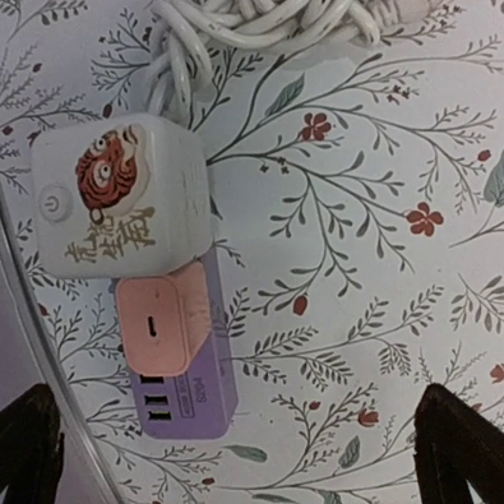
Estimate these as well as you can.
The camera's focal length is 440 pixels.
If the gripper were moved 0.03 m forward, would its fingertips pass beyond the pink plug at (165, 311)?
=> No.
What is the camera-frame offset (left/right, up/down, forward/back) of the pink plug at (165, 311) relative to the purple power strip at (190, 407)? (in metres) Round it.
=> Left by 0.00 m, then up by 0.06 m, then back by 0.04 m.
If the robot picked up the white cube socket and carried it over to the purple power strip, would it move up or down in the image?
=> Down.
